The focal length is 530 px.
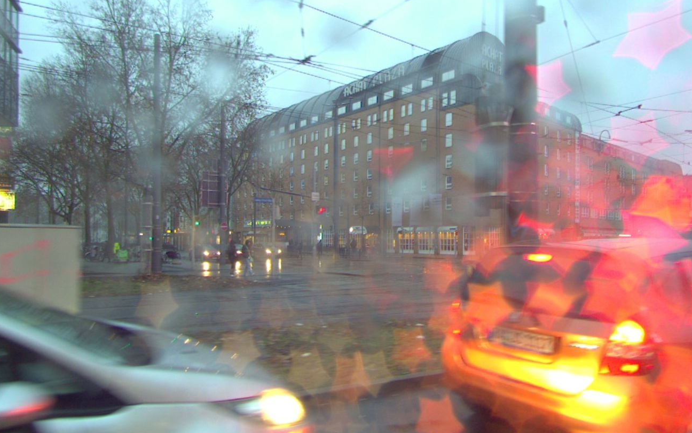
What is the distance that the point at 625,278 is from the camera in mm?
3439

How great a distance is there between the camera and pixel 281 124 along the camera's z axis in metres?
21.9

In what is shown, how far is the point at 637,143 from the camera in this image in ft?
42.4

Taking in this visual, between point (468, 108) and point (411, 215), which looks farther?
point (411, 215)

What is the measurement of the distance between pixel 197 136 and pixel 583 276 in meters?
31.6

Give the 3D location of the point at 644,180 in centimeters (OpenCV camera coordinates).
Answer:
(678, -77, 1291)

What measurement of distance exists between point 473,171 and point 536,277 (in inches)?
141

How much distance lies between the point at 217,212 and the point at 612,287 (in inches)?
1459

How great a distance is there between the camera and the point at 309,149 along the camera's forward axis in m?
22.2

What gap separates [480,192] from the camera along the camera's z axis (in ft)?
24.7

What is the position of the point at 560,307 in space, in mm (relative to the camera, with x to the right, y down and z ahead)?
(1410, 579, 3662)

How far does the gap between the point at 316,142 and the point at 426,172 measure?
55.9m

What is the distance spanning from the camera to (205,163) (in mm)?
35198

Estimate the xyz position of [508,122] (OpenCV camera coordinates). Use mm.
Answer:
(2207, -1249, 7599)

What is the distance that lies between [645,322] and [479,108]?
15.3ft

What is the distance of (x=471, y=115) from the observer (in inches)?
298

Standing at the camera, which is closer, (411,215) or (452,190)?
(452,190)

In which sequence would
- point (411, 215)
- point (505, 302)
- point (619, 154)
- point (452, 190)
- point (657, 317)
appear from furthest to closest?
point (411, 215) → point (619, 154) → point (452, 190) → point (505, 302) → point (657, 317)

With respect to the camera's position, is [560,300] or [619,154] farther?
[619,154]

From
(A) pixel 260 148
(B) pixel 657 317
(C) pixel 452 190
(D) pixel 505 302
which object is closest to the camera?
(B) pixel 657 317

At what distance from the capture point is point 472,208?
7545mm

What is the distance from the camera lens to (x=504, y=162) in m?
7.51

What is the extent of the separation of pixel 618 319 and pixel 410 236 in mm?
76267
